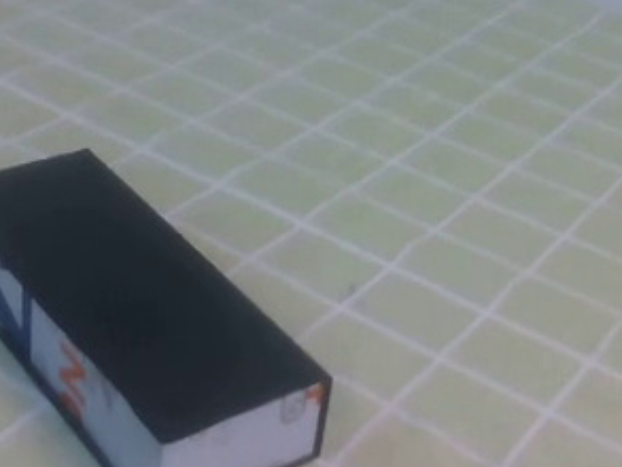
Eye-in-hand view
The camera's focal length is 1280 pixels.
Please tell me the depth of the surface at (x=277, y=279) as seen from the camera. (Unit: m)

about 0.565m

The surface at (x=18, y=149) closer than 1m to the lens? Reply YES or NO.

YES

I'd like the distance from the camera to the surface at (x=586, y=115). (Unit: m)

about 0.740m

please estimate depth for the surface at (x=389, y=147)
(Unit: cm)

about 67.9cm

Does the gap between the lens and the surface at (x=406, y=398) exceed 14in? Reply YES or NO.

YES

